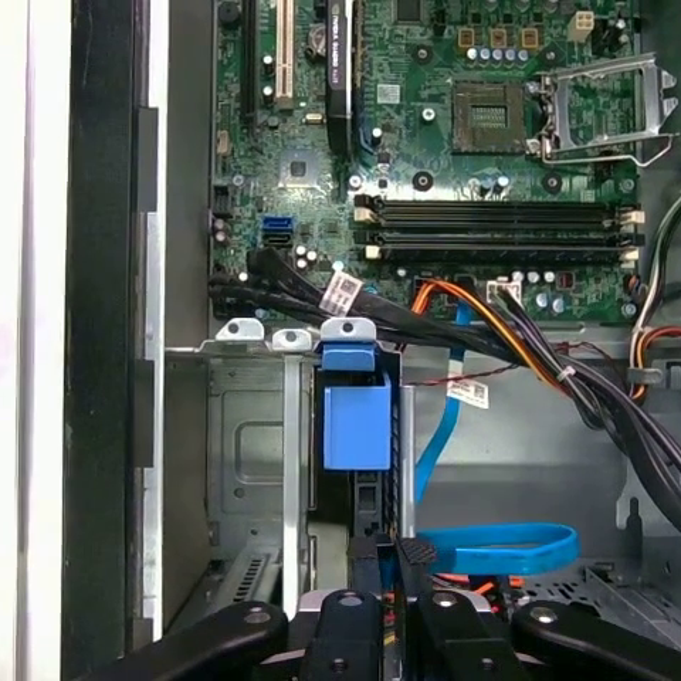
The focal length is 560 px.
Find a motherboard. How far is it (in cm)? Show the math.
Pixel: (378, 156)
Endpoints: (214, 161), (633, 161)
Span in pixels = 633 - 214 = 419 px
Actual span ~ 24.3 cm
Depth = focal length * actual span / span in pixels = 560 * 24.3 / 419 = 32.5 cm
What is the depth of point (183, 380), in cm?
27.8
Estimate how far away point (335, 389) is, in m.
0.18
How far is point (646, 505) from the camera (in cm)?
27.8
